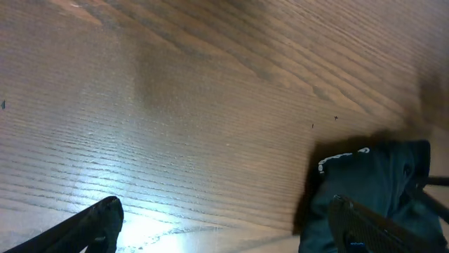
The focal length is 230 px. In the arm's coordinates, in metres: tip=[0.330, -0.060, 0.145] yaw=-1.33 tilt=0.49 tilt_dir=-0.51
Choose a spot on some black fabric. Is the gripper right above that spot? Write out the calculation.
Black fabric: at (367, 175)
Where the gripper would land: (175, 143)
Error right in the picture ≈ 0.224 m
Error up in the picture ≈ -0.044 m
Picture right, in the arm's axes = (cos(yaw), sin(yaw)) = (cos(-1.33), sin(-1.33)) = (0.238, -0.971)
Picture up, in the arm's axes = (-sin(yaw), cos(yaw)) = (0.971, 0.238)
Move = error right · picture right + error up · picture up = 0.224 · (0.238, -0.971) + (-0.044) · (0.971, 0.238) = (0.011, -0.228) m
Target = tip + move = (0.330, -0.060) + (0.011, -0.228) = (0.341, -0.288) m
Distance to move = √(0.011² + (-0.228)²) = 0.228 m
Lined up (within 0.02 m)? 0.228 ≥ 0.02, so no
